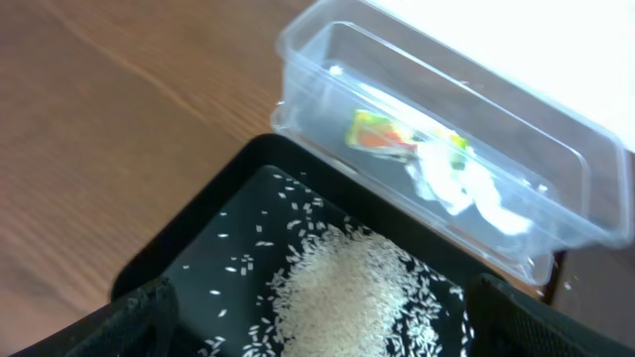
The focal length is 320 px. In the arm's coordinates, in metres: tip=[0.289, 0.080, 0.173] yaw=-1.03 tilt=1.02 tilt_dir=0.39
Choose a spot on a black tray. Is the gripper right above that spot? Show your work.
Black tray: pixel (239, 193)
Spot straight below the gripper: (262, 342)
Error right in the picture ≈ -0.033 m
Error up in the picture ≈ 0.125 m
Picture right, in the arm's axes = (cos(yaw), sin(yaw)) = (cos(-1.03), sin(-1.03)) = (0.515, -0.857)
Picture up, in the arm's axes = (-sin(yaw), cos(yaw)) = (0.857, 0.515)
Move = error right × picture right + error up × picture up = -0.033 × (0.515, -0.857) + 0.125 × (0.857, 0.515) = (0.090, 0.093) m
New position = tip + move = (0.289, 0.080) + (0.090, 0.093) = (0.379, 0.173) m
Distance to move = √(0.090² + 0.093²) = 0.129 m
Lined up (within 0.02 m)? 0.129 ≥ 0.02, so no
